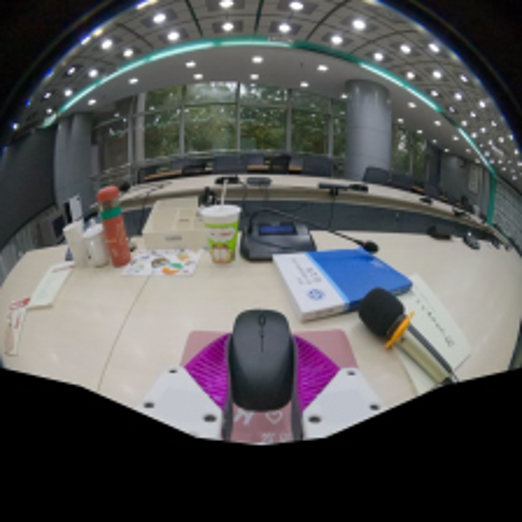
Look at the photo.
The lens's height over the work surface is 10 inches.
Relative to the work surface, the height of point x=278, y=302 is 0 inches.
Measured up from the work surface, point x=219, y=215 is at 5 inches.
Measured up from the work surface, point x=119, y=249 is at 2 inches.
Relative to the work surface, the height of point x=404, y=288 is 1 inch.
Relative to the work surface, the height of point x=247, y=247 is 1 inch.
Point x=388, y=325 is 2 inches above the work surface.
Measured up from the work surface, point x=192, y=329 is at 0 inches.
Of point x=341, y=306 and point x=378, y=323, point x=341, y=306 is lower.
